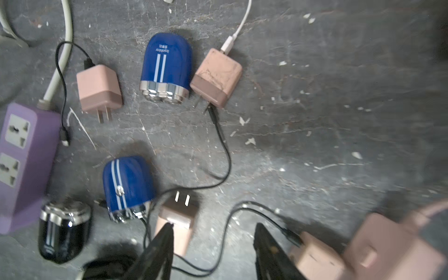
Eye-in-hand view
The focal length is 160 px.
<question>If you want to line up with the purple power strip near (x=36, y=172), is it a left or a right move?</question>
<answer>Left, as far as I can tell.</answer>
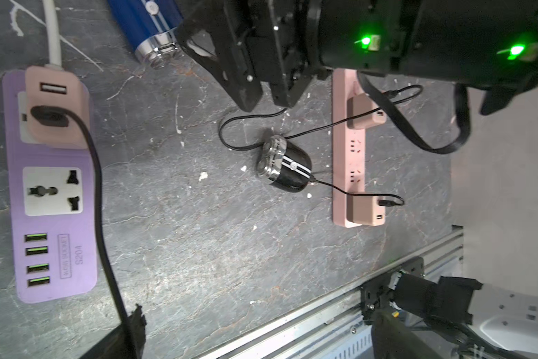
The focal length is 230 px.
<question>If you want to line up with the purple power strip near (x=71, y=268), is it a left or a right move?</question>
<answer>Left, as far as I can tell.</answer>
